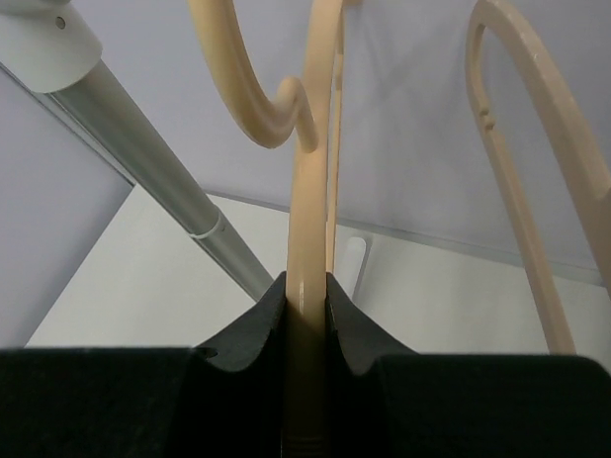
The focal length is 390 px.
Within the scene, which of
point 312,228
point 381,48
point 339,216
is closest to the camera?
point 312,228

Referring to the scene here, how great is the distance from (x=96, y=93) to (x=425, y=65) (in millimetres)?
286

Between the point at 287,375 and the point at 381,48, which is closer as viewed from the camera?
the point at 287,375

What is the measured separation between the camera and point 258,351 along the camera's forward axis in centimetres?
7.6

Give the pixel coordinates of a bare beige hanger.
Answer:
[312,190]

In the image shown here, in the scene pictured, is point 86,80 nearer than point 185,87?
Yes

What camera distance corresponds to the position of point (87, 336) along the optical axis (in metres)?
0.668

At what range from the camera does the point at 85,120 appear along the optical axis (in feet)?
0.431

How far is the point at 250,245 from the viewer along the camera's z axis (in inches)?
26.40

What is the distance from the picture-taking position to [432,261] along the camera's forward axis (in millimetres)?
561

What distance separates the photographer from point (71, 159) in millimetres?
727

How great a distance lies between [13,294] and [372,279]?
0.629m

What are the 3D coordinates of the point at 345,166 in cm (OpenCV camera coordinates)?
(5.3, -8.2, 51.3)

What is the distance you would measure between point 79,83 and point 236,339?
9.6 cm

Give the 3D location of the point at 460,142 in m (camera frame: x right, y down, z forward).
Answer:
(0.160, -0.089, 0.396)

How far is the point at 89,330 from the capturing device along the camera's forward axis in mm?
673

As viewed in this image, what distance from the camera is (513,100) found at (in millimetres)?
331

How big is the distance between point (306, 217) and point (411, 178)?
0.378 meters
